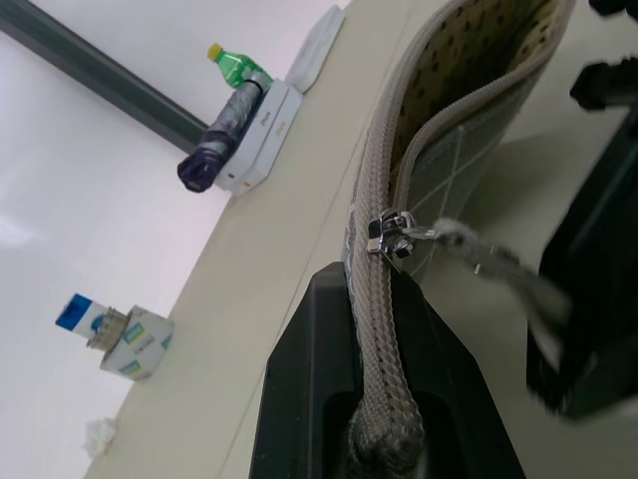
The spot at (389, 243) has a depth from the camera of 7.0 cm.
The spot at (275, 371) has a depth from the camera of 6.2 cm.
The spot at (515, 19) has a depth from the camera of 12.7 cm.
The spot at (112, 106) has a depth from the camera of 90.8 cm.
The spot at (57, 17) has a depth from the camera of 83.2 cm.
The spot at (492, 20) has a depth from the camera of 12.1 cm.
